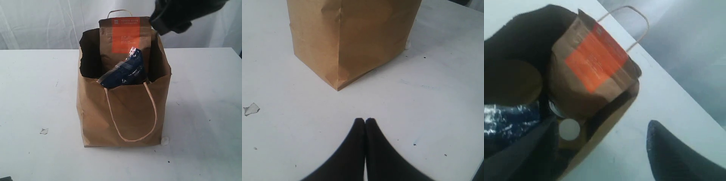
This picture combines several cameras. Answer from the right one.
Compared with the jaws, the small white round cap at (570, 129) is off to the left.
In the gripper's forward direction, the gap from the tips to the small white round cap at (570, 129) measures 6 in.
